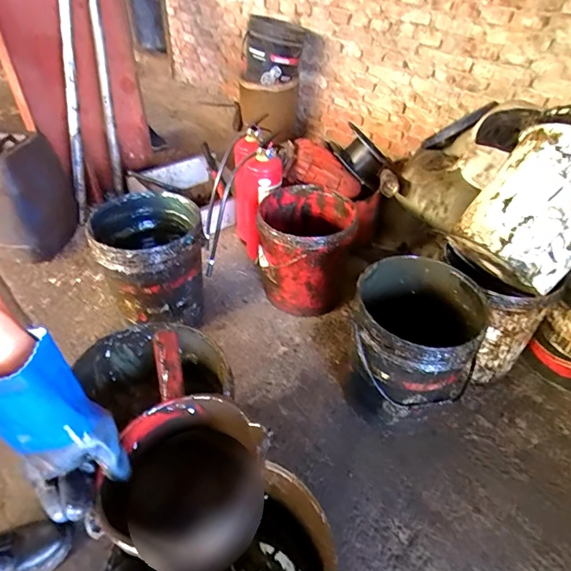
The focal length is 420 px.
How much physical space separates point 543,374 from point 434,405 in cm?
50.5

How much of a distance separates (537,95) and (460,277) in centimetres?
106.1

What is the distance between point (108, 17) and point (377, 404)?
6.032 feet

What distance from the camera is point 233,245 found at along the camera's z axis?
1786 mm

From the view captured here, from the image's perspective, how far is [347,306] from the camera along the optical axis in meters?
1.55

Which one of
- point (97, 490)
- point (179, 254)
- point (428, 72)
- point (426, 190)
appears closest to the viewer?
point (97, 490)

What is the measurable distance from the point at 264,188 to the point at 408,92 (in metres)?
1.07

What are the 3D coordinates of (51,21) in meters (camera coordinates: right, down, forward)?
(-0.877, -0.990, 1.585)

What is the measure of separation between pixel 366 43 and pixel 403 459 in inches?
78.22

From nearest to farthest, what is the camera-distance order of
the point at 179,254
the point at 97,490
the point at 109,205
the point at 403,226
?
the point at 97,490 → the point at 179,254 → the point at 109,205 → the point at 403,226

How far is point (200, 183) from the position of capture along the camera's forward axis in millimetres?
2090

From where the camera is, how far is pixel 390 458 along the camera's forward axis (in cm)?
108.5

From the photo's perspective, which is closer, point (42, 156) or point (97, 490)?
point (97, 490)

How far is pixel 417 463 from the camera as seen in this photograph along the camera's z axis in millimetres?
1076

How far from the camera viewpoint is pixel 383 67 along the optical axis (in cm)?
207.9

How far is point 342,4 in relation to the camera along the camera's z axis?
84.66 inches

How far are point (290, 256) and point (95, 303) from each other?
74.1 centimetres

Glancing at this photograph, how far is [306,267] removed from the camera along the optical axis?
4.287ft

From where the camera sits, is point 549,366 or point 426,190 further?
point 426,190

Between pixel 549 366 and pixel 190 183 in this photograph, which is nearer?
pixel 549 366

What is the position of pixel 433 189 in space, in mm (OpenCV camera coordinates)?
(527, -343, 1509)

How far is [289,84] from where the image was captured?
2277 mm

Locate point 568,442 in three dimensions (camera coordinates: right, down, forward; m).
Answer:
(0.767, 0.425, 1.140)
